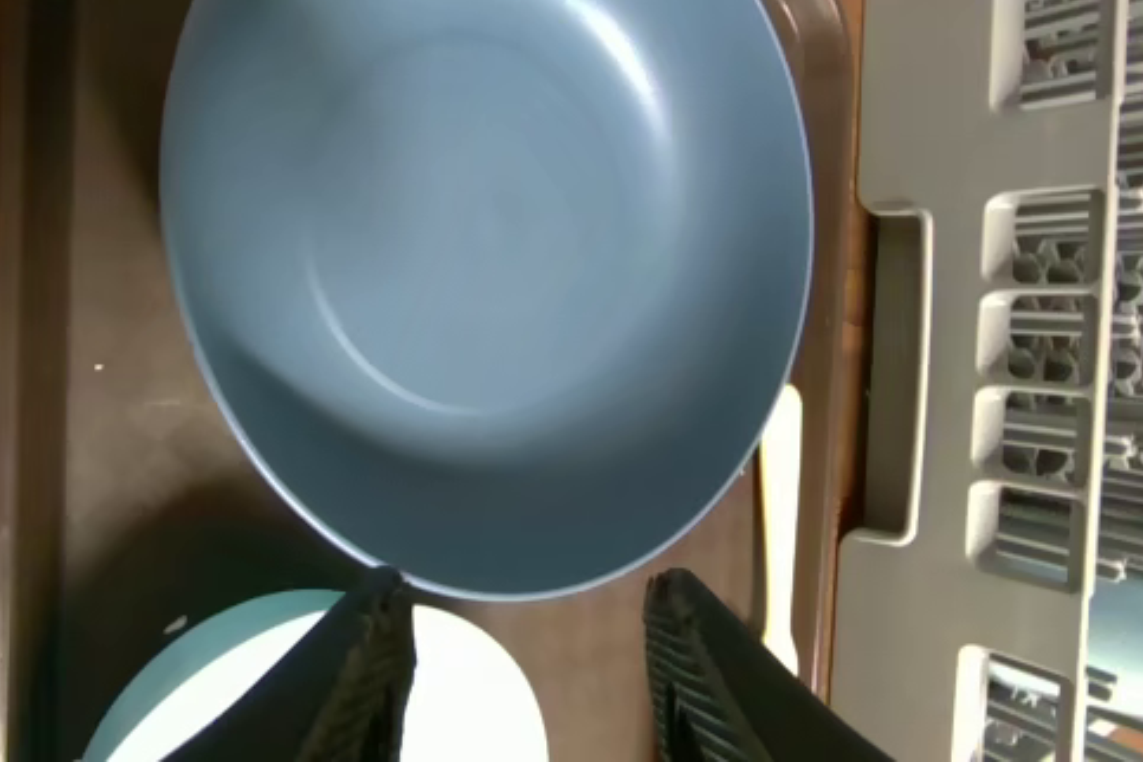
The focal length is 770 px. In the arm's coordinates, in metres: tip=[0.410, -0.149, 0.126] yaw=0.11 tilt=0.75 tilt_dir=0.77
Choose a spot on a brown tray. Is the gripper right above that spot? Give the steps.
Brown tray: at (145, 533)
Going straight down, the gripper lands at: (297, 491)
Offset right in the image ≈ -0.019 m
Offset up in the image ≈ -0.018 m
Image right, in the arm's axes = (cos(yaw), sin(yaw)) = (cos(0.11), sin(0.11)) = (0.994, 0.110)
Image up, in the arm's axes = (-sin(yaw), cos(yaw)) = (-0.110, 0.994)
Move = offset right * image right + offset up * image up = -0.019 * (0.994, 0.110) + (-0.018) * (-0.110, 0.994) = (-0.017, -0.020) m
Goal = tip + move = (0.410, -0.149) + (-0.017, -0.020) = (0.393, -0.169) m
Distance to move = sqrt((-0.017)^2 + (-0.020)^2) = 0.026 m
Lined up (within 0.02 m)? 0.026 >= 0.02, so no
